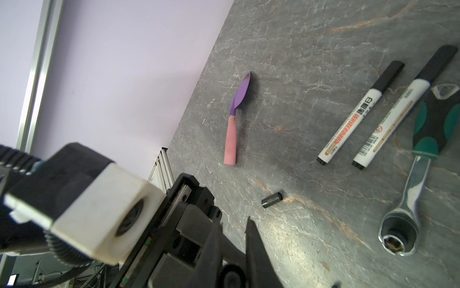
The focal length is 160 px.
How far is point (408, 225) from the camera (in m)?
0.145
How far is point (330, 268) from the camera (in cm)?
19.2
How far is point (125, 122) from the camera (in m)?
0.576
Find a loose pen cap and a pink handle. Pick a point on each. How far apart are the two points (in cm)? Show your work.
Loose pen cap: at (272, 198), depth ≈ 25.6 cm
Pink handle: at (232, 125), depth ≈ 35.4 cm
Difference in the image plane ≈ 13.2 cm
Depth difference = 35.4 - 25.6 = 9.8 cm
Straight-line distance = √(difference in the image plane² + depth difference²) = √(13.2² + 9.8²) = 16.4 cm
